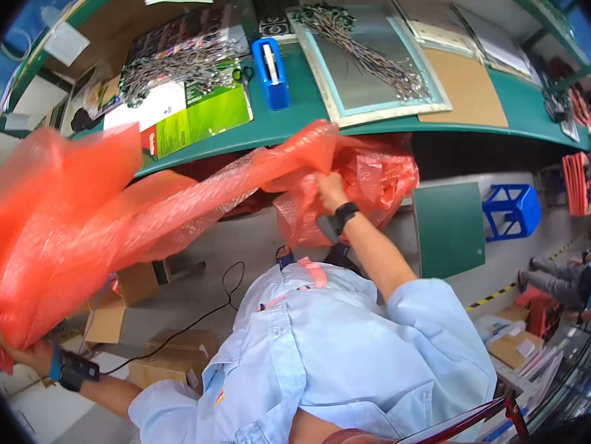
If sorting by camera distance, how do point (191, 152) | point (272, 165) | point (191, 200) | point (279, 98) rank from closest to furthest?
point (191, 200) < point (272, 165) < point (279, 98) < point (191, 152)

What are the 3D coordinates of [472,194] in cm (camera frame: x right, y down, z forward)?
(82.3, -12.7, 80.9)

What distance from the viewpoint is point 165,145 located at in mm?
579

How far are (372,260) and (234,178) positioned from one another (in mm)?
285

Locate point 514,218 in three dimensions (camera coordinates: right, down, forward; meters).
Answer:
(1.727, -0.018, 1.153)

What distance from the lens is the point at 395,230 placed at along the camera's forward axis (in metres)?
1.360

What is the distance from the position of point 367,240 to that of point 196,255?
43.68 inches

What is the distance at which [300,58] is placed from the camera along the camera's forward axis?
0.569 metres

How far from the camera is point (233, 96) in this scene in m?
0.571

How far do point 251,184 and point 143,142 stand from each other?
1.570 ft

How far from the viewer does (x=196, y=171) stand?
0.828m

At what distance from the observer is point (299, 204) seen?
0.594m

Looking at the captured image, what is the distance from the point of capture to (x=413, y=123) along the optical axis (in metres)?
0.558

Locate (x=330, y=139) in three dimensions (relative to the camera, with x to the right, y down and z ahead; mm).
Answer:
(75, -177, 464)

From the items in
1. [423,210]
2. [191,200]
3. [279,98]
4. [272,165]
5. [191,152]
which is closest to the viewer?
[191,200]

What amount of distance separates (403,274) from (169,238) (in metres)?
0.453

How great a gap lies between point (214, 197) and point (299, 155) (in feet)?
0.704

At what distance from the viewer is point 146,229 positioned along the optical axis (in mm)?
257

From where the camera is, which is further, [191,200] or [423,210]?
[423,210]

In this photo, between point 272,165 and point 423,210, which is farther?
point 423,210

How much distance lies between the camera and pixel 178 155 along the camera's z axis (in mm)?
578

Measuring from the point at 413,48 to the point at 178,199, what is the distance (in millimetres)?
833
